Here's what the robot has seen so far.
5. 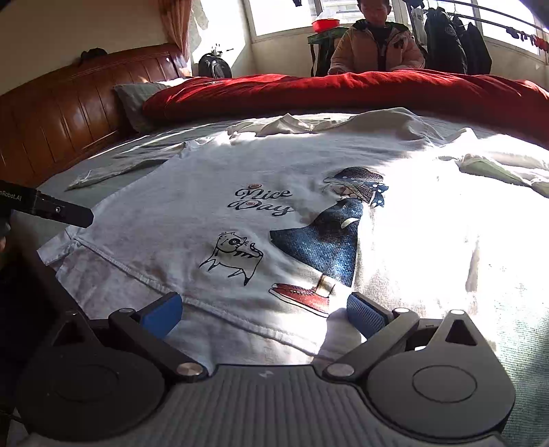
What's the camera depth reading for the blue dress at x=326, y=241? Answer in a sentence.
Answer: The range from the camera to the blue dress at x=326, y=241 is 0.178 metres.
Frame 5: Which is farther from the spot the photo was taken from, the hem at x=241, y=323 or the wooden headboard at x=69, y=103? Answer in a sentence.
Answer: Given the hem at x=241, y=323 and the wooden headboard at x=69, y=103, the farther one from the lens is the wooden headboard.
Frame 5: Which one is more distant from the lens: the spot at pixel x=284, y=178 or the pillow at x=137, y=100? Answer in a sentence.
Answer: Of the spot at pixel x=284, y=178 and the pillow at x=137, y=100, the camera is farther from the pillow at x=137, y=100.
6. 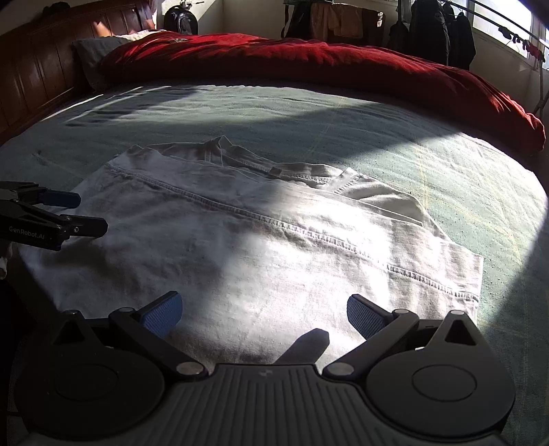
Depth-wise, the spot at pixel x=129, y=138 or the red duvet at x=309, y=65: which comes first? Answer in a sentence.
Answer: Looking at the spot at pixel x=129, y=138 and the red duvet at x=309, y=65, the camera sits closer to the spot at pixel x=129, y=138.
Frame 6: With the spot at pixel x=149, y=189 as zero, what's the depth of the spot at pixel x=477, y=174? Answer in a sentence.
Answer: Relative to the spot at pixel x=149, y=189, the spot at pixel x=477, y=174 is further back by 0.059 metres.
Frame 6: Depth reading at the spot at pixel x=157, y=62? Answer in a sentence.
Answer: The distance between the lens and the spot at pixel x=157, y=62 is 0.745 metres.
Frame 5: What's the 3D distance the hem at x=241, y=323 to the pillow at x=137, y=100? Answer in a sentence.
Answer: The actual distance between the hem at x=241, y=323 and the pillow at x=137, y=100 is close to 1.432 metres.
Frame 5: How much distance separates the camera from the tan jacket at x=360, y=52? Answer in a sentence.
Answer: From the lens, the tan jacket at x=360, y=52 is about 1.000 metres away.
